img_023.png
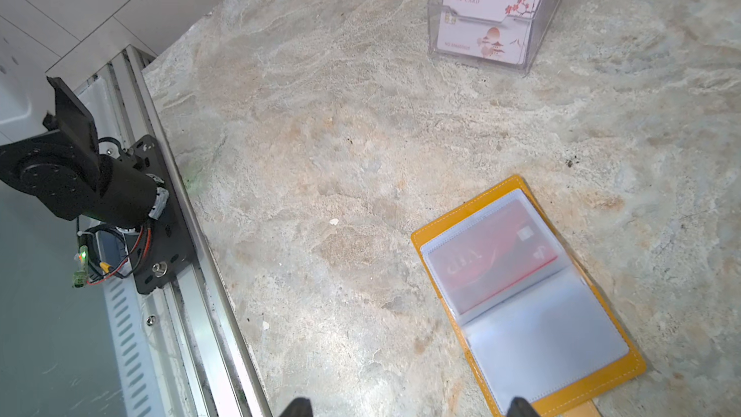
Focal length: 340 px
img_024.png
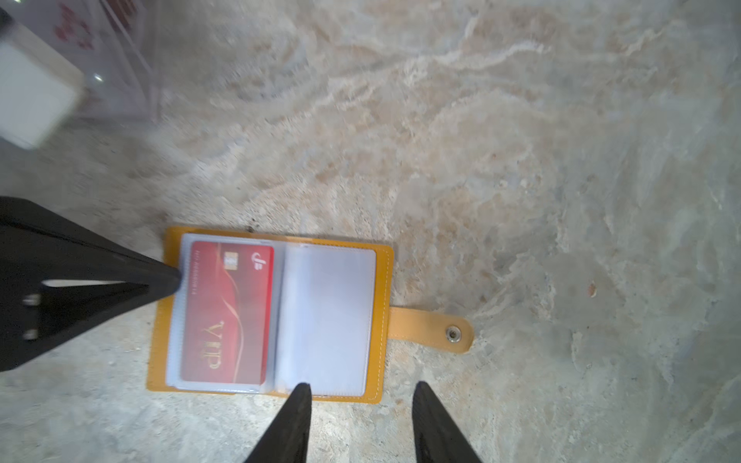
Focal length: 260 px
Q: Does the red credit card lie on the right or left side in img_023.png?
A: Right.
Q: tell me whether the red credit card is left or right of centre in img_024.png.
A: Left.
